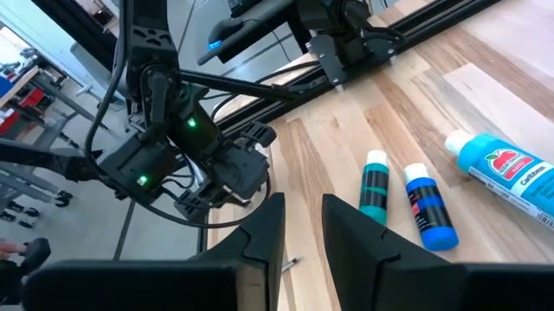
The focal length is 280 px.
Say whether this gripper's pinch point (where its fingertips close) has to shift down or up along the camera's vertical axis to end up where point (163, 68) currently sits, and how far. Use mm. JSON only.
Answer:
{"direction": "up", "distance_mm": 114}

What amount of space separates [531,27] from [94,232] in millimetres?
2775

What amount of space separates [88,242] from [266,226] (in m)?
2.73

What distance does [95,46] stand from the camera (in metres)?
0.44

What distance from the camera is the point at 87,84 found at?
2.95 meters

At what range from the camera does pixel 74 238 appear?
2402 millimetres

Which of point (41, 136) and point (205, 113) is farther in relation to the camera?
point (41, 136)

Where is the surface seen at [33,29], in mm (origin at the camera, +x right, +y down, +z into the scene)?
(-2714, -1422, 3105)

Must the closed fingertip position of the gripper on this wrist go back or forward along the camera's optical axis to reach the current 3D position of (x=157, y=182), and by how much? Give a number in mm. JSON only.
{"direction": "forward", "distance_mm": 214}

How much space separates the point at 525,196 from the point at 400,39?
355 millimetres

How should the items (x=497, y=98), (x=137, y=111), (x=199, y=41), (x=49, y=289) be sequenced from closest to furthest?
(x=49, y=289)
(x=137, y=111)
(x=497, y=98)
(x=199, y=41)

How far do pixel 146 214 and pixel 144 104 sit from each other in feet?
6.75

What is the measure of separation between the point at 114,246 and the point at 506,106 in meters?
2.36

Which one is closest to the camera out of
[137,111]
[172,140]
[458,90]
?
[137,111]

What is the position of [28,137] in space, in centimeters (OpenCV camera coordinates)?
(-310.5, -24.3, 348.4)

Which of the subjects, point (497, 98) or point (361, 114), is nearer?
point (497, 98)

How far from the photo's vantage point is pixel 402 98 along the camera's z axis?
1.478 ft

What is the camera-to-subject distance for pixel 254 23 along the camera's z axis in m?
0.81

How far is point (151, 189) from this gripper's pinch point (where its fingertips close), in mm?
261

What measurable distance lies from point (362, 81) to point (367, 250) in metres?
0.51

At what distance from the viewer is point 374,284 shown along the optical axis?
0.06m

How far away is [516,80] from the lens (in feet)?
1.22

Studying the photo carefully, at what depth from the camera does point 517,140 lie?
1.071ft

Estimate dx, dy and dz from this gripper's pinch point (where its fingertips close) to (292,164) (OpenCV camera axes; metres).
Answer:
(0.016, -0.006, 0.375)

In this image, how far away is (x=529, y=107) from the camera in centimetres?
34.3

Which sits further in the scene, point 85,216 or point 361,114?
point 85,216

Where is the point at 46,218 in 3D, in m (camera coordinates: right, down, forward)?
(-2.427, 0.653, 2.927)
